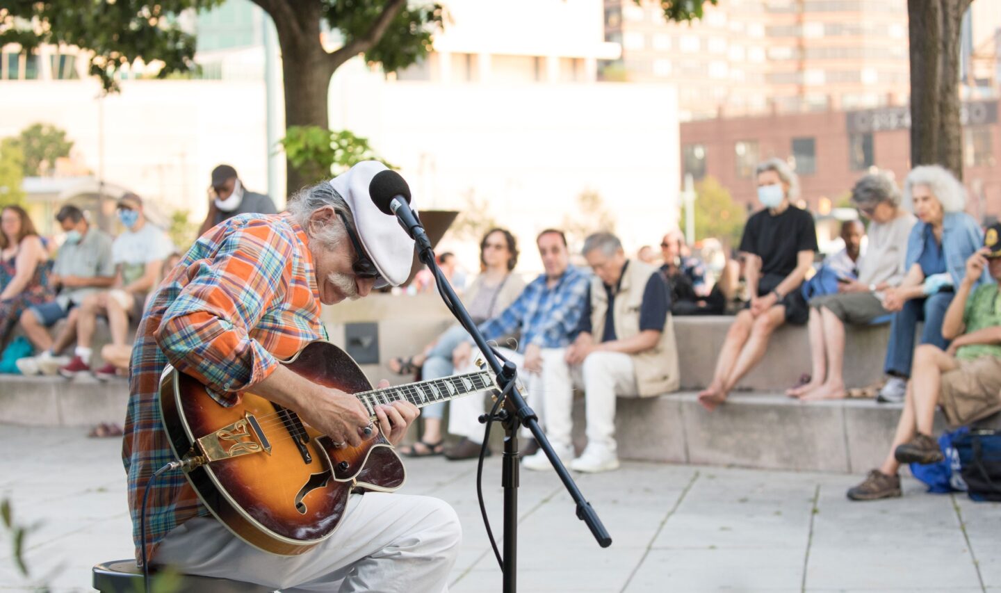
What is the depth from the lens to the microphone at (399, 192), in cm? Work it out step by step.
Opposite edges: (388, 169), (412, 239)
Physical size across the line of sight ≈ 19.8 cm
Apparent size = √((412 - 388)² + (239 - 169)²) = 74 px
Focal length ≈ 1200 px
Distance from the camera = focal length · physical size / apparent size = 1200 · 19.8 / 74 = 321.1 cm
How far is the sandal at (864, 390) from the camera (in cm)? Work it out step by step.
Opposite edges: (846, 396), (883, 386)
Physical size across the line of sight ≈ 25.5 cm
Apparent size = √((883 - 846)² + (396 - 386)²) = 38 px
Distance from the camera = focal length · physical size / apparent size = 1200 · 25.5 / 38 = 805.3 cm
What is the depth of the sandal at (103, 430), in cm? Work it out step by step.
Opposite edges: (88, 432), (123, 431)
Physical size across the line of sight ≈ 28.9 cm
Apparent size = √((123 - 88)² + (432 - 431)²) = 35 px
Distance from the camera = focal length · physical size / apparent size = 1200 · 28.9 / 35 = 990.9 cm
